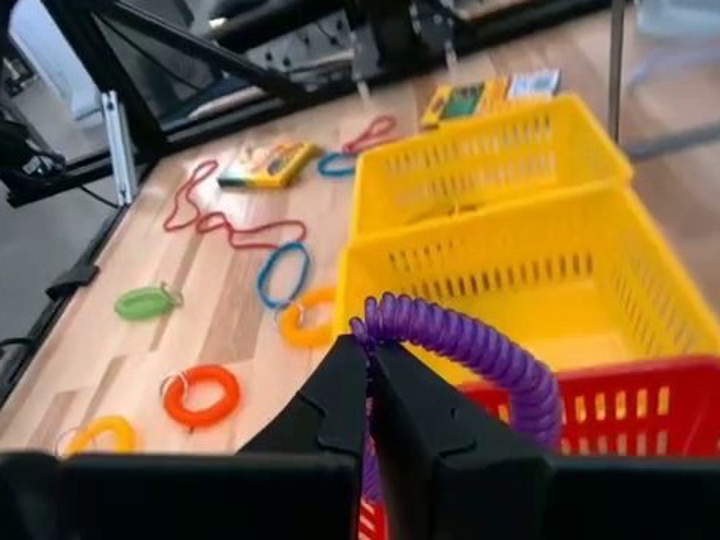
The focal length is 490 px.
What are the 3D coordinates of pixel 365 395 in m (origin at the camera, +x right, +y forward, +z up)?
(0.001, 0.076, -0.019)

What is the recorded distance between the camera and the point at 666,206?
0.32m

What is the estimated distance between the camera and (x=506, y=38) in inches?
22.65

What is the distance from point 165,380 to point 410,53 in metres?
0.46

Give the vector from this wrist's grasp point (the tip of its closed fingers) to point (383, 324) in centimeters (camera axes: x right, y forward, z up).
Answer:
(0.4, -0.8, 0.8)

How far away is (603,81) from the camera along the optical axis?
1.472ft

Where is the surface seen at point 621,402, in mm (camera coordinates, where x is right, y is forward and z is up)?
(98, 192, -50)

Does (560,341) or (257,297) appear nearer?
(560,341)

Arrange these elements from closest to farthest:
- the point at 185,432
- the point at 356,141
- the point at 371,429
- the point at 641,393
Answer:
the point at 371,429, the point at 641,393, the point at 185,432, the point at 356,141

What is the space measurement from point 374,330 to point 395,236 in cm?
18.4

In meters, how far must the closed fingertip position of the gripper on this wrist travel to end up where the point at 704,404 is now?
0.14

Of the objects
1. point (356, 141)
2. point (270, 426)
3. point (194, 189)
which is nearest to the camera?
point (270, 426)

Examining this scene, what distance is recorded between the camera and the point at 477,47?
1.909ft

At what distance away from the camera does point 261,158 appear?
538mm

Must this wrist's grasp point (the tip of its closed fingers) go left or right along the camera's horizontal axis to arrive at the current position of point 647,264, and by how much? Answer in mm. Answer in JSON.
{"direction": "right", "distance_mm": 128}

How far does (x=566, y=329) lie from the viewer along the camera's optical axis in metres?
0.27

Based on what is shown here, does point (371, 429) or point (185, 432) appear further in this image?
point (185, 432)

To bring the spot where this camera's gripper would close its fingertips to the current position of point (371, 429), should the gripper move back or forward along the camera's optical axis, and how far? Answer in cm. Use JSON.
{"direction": "back", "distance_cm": 2.0}

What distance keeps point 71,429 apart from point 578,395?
32.8 cm

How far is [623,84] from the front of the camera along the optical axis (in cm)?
43.4

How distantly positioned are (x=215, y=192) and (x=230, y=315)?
21.6 centimetres

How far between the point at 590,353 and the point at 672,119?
8.90 inches

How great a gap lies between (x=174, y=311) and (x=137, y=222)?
0.20m

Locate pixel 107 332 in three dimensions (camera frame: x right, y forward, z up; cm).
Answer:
(-22.0, 40.7, -5.4)

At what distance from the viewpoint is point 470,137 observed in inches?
14.08

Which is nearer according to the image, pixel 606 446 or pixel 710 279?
pixel 606 446

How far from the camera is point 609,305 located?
0.27 meters
